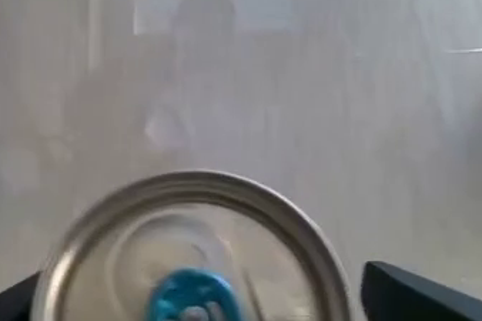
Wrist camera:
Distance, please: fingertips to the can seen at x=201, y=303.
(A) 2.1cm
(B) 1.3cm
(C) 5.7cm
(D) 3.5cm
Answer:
(D)
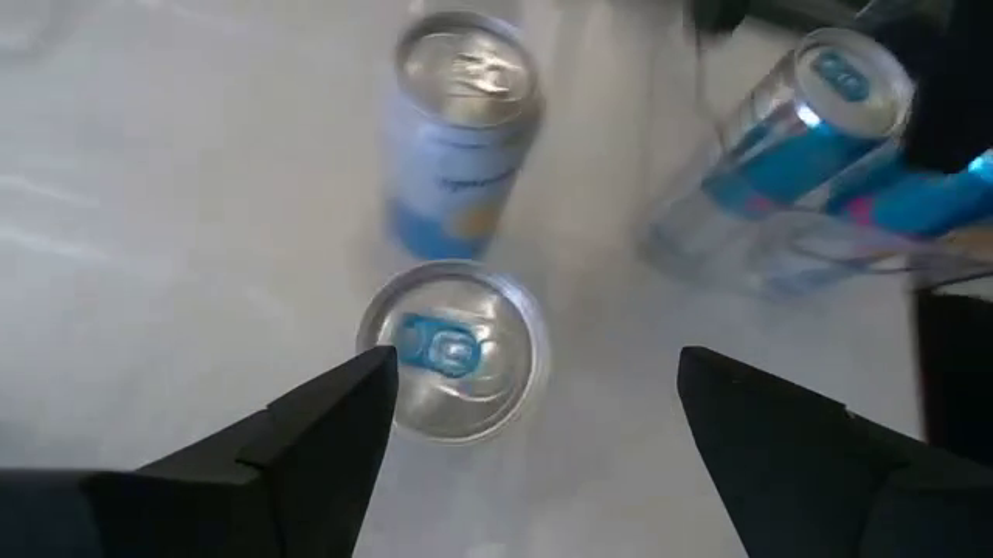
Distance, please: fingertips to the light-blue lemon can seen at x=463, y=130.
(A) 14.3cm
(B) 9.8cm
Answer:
(B)
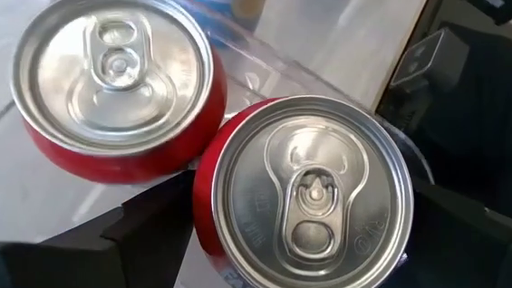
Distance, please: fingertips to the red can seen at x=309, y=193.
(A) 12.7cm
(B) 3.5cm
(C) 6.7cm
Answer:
(B)
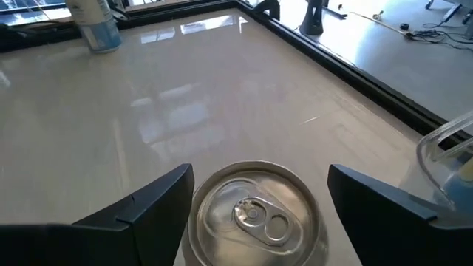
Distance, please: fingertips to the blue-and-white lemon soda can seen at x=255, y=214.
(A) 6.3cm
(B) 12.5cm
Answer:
(B)
